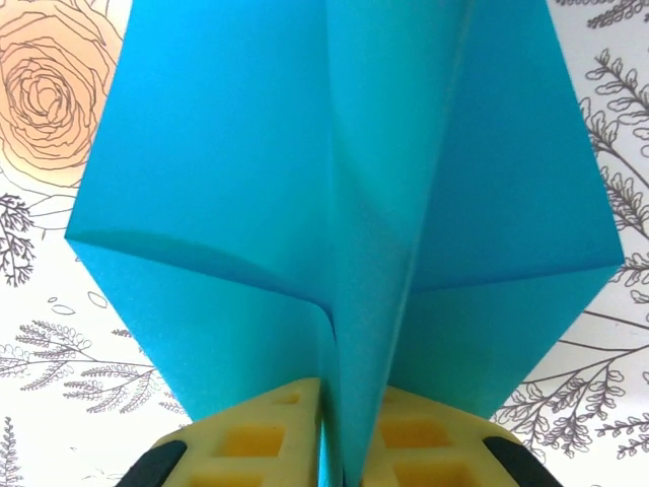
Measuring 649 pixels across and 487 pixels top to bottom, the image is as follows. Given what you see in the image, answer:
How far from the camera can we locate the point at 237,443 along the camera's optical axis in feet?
0.222

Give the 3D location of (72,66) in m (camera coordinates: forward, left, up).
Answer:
(0.082, 0.054, 0.037)

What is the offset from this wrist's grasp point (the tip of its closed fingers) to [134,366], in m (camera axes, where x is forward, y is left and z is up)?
(0.006, 0.050, 0.004)

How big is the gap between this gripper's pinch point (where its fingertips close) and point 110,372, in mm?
58

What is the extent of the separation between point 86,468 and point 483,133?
0.434 feet

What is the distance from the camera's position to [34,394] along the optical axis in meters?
0.105

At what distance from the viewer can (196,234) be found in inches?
2.95

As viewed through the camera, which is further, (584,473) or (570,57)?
(584,473)

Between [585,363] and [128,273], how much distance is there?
98 mm

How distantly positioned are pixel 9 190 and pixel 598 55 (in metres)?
0.127

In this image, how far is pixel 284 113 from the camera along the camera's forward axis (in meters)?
0.072

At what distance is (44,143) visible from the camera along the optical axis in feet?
0.286

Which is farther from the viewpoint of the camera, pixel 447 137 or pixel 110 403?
pixel 110 403

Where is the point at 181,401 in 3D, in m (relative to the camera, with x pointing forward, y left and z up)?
(0.088, 0.033, -0.035)

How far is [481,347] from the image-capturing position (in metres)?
0.077

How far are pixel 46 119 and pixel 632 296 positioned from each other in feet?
0.431

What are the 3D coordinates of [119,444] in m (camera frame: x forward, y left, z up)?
(0.106, 0.057, -0.055)

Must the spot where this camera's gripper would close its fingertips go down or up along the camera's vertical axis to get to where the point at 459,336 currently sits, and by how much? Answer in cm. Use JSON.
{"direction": "up", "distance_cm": 1.8}

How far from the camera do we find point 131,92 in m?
0.071

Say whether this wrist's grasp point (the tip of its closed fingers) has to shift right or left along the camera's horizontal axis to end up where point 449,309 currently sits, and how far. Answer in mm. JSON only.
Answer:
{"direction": "right", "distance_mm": 22}

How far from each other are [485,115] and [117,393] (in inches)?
4.26

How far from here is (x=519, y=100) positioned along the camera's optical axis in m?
0.070

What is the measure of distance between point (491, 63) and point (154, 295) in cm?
7.5

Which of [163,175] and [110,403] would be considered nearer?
[163,175]

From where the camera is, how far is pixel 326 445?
76mm
